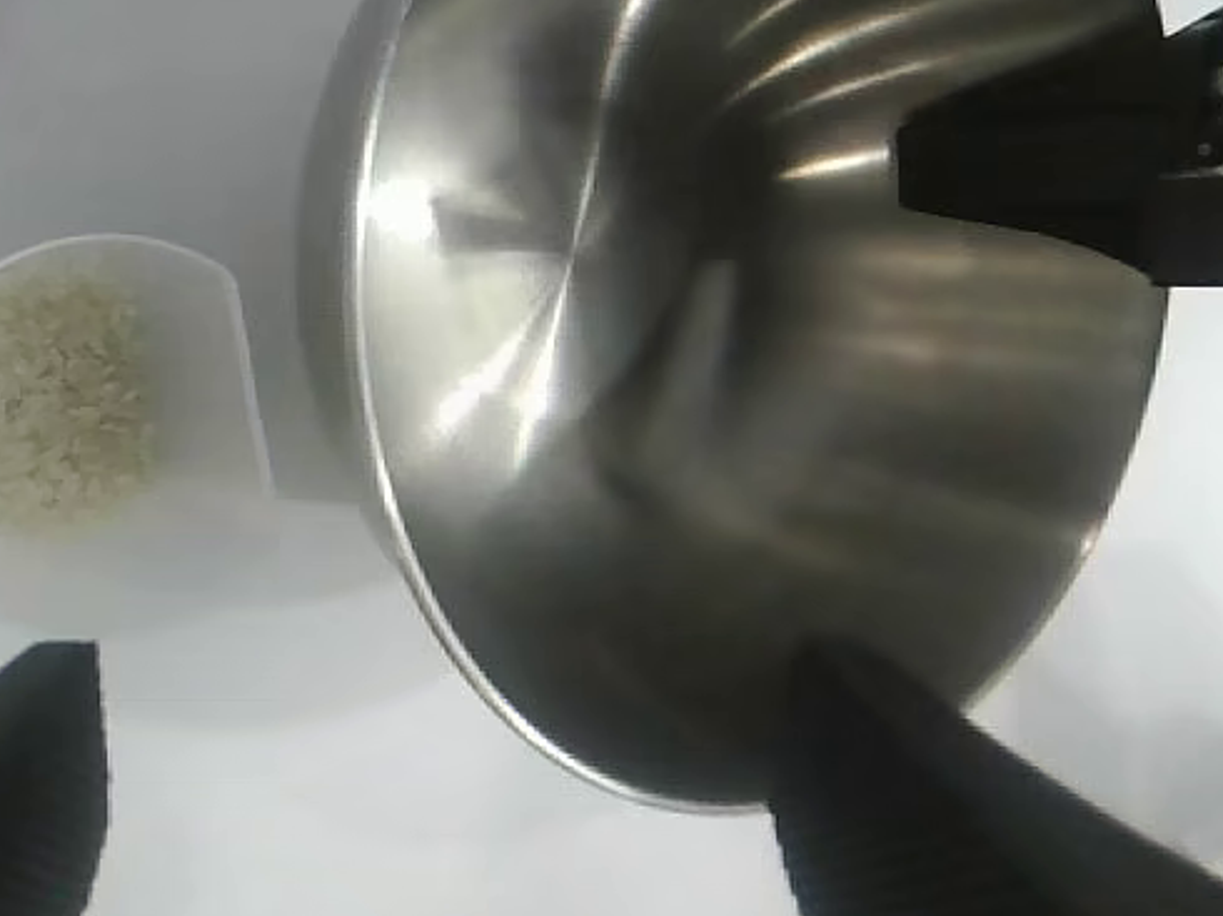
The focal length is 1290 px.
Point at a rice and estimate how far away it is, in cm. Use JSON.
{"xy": [26, 423], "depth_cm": 29.6}
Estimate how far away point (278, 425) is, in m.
0.33
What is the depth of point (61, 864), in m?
0.11
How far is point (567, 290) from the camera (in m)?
0.32
